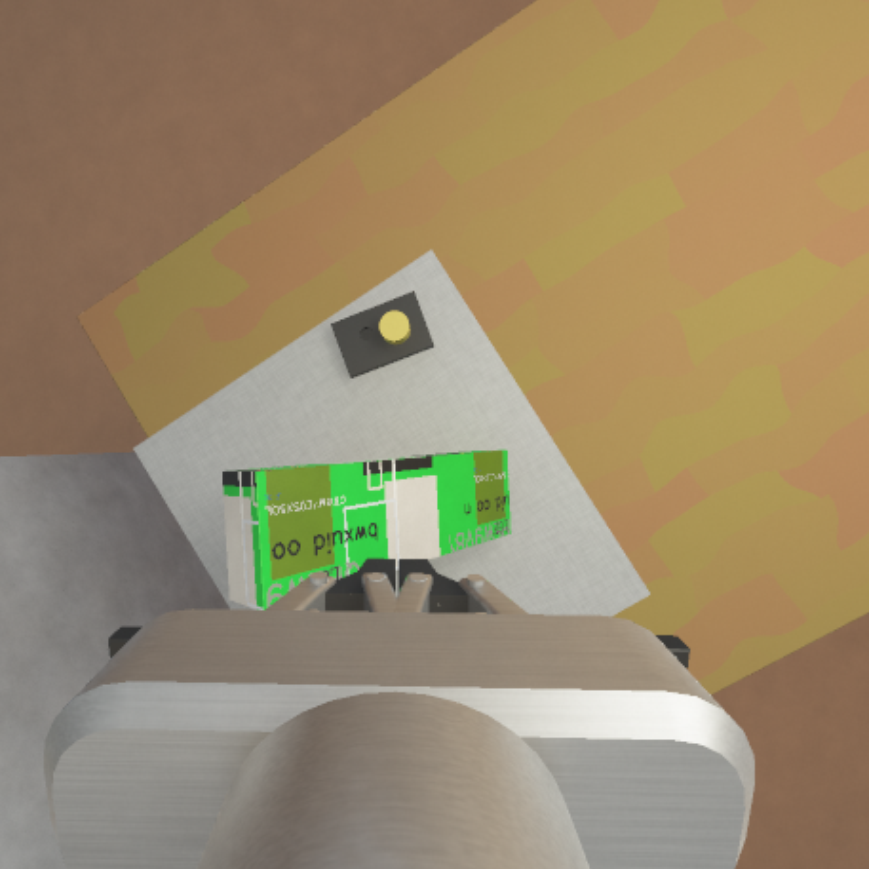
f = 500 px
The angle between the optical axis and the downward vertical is 1 deg.
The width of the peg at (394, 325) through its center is 1 in.
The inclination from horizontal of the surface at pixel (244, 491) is 39 deg.
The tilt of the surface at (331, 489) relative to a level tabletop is 51 deg.
